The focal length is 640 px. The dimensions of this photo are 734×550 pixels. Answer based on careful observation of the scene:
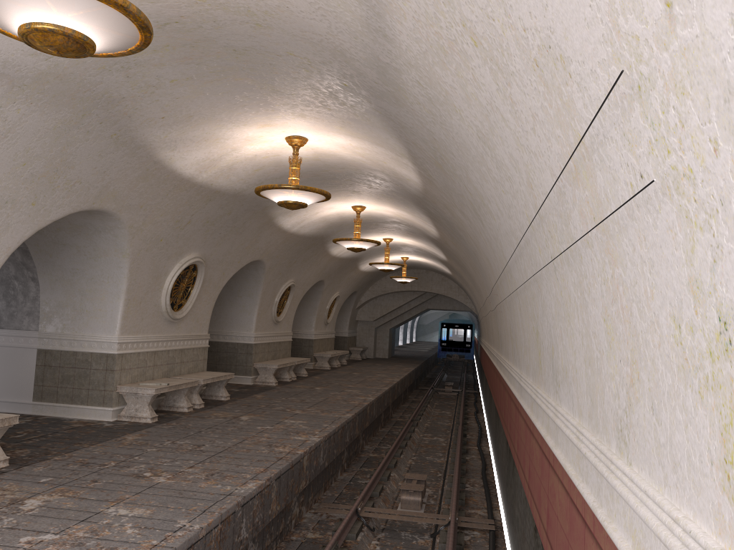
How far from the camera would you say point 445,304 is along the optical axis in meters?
29.5

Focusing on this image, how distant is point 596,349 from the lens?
2.36 m

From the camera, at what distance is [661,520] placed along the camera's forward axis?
155cm

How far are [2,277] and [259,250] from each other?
5.03m

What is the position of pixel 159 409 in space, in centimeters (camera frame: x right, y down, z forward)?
(-343, 223, 1051)

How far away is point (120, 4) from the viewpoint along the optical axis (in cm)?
338

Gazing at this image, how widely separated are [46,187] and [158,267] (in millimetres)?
3299

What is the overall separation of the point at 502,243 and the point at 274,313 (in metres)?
11.7

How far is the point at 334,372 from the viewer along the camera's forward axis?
66.0 feet

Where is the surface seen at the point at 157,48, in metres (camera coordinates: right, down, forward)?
(-1.86, -2.02, 5.65)

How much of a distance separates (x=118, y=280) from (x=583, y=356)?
8.03 m

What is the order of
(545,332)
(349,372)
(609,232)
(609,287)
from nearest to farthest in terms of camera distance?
1. (609,232)
2. (609,287)
3. (545,332)
4. (349,372)

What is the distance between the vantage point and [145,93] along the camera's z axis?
21.1 feet

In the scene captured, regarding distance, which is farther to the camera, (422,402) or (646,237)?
(422,402)

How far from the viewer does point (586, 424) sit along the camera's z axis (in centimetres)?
264

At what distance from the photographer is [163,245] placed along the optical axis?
385 inches

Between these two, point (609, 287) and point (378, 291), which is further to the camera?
point (378, 291)

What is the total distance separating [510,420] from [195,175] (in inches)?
209

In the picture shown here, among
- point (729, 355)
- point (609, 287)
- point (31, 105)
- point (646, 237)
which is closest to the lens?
point (729, 355)

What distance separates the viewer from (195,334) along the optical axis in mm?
11928

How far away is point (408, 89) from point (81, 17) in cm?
226

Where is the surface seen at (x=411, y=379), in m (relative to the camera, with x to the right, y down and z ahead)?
(1.55, 3.69, 22.35)

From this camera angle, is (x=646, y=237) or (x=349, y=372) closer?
(x=646, y=237)
